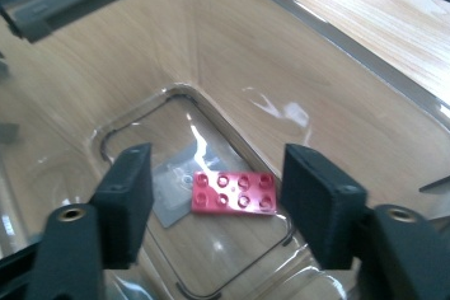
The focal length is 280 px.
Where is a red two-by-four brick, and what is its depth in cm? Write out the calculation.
Position in the image: (234, 193)
Opposite edges: (192, 190), (274, 195)
Apparent size = sqrt((274 - 192)**2 + (195 - 190)**2) = 82 px
Real size ~ 6.2 cm
Depth = focal length * real size / apparent size = 280 * 6.2 / 82 = 21.2 cm
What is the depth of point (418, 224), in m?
0.061
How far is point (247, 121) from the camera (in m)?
0.256
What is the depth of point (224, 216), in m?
0.218
